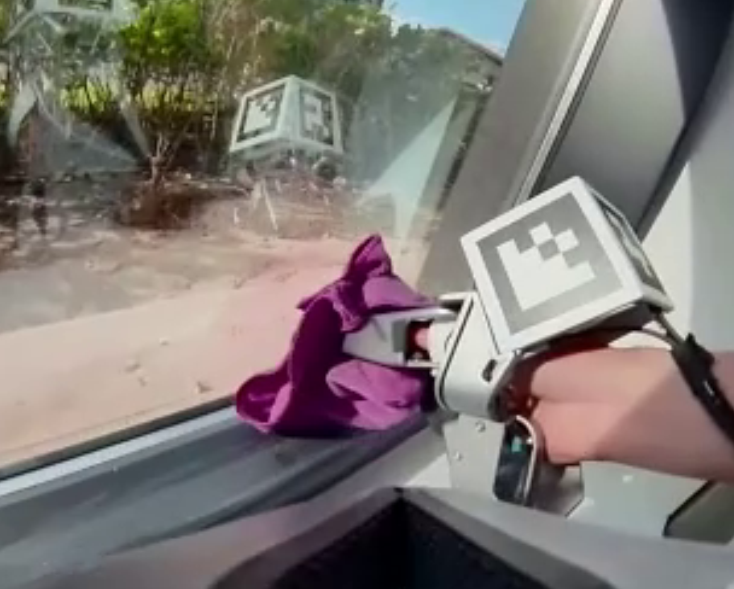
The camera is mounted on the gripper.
Please tell me the depth of the cloth seen at [331, 372] as seen from the camera. Measure in mm. Digits only.
Answer: 254
depth from camera for the point at [667, 520]
Measure in mm. Digits only.
Answer: 316
Find which of the point at [689, 411] and the point at [653, 177] lies farther from the camera.
Answer: point at [653, 177]
Is it more than 120 mm from the camera to the point at [387, 302]? Answer yes or no.
Answer: Yes
What is the range offset of the point at [522, 124] behind the point at [633, 442]? Measure in mm. Digits only.
Answer: 262
If I'm looking through this camera, how far away is the point at [476, 358]? Measure in mm. Digits only.
Answer: 163
